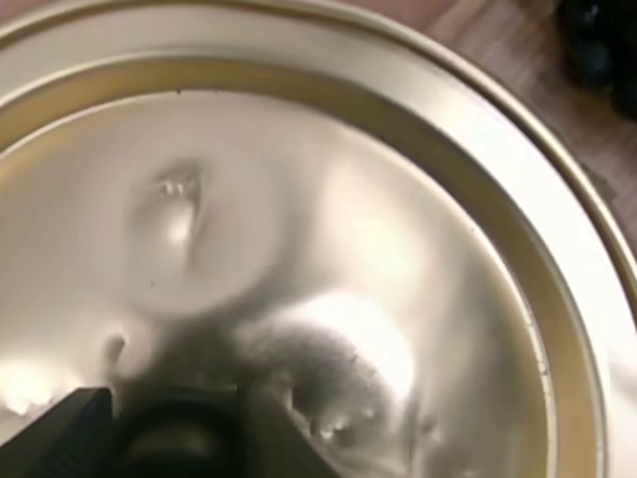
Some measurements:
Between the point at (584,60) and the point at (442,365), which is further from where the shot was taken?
the point at (584,60)

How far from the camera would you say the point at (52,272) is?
5.7 inches

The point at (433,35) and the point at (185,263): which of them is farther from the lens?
the point at (433,35)

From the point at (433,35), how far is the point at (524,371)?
8.9 inches

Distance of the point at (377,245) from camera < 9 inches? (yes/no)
yes

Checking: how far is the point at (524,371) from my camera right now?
5.9 inches

